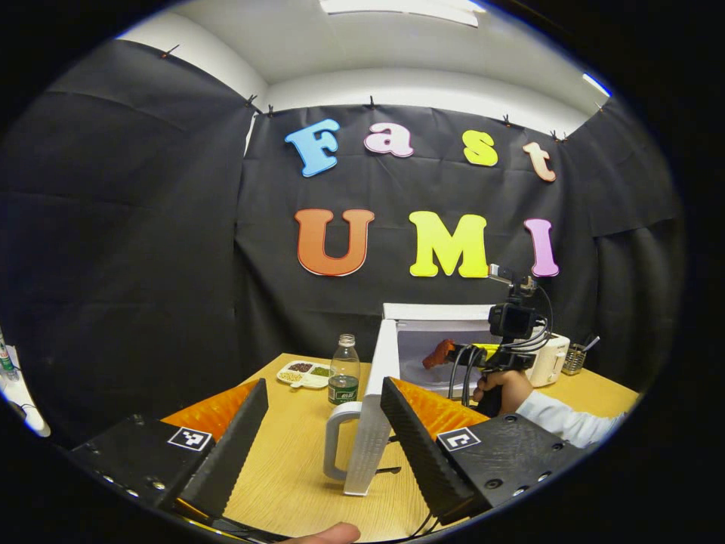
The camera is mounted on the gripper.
Looking at this photo, what's the depth of point (502, 134)? Tell me briefly.
Answer:
The distance between the lens and point (502, 134) is 91.6 cm.
Please estimate how far point (502, 134) lies from the bottle located at (344, 369). Tell me briefly.
Answer:
The distance separating point (502, 134) and the bottle located at (344, 369) is roughly 138.3 cm.
How far apart, point to point, are point (204, 307) and point (470, 236)? Tell me briefly.
Answer:
Going straight from point (204, 307) to point (470, 236) covers 104.2 cm.
How far is it from point (357, 248) over to point (220, 326)? Tell me briefly.
Answer:
The direct distance between point (357, 248) and point (220, 326) works out to 60.8 cm.
